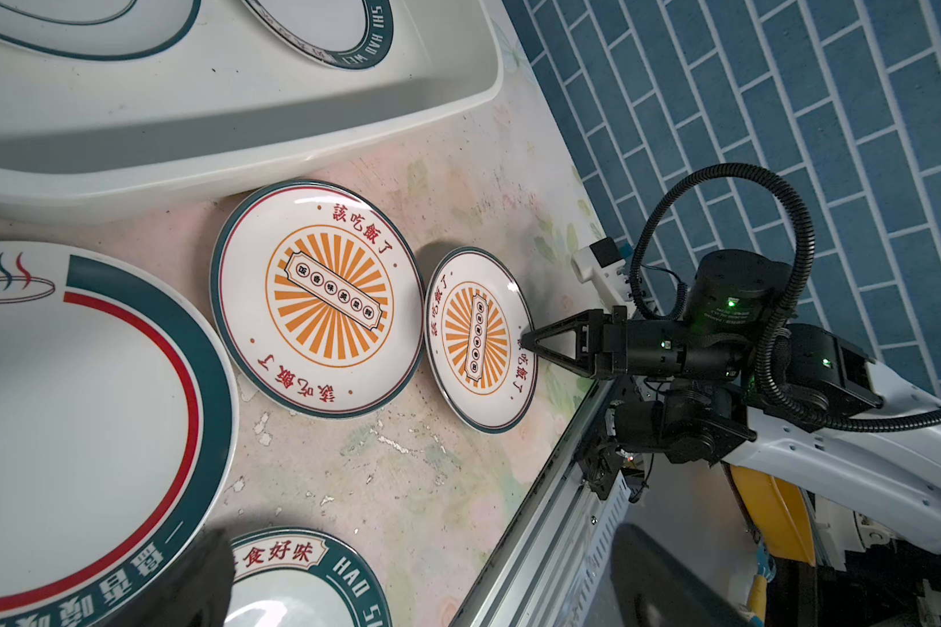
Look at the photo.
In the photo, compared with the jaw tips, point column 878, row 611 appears lower.
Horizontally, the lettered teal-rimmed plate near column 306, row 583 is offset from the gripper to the left.
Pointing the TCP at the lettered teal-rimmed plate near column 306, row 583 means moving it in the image down.
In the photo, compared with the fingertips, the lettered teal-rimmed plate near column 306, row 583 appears lower.
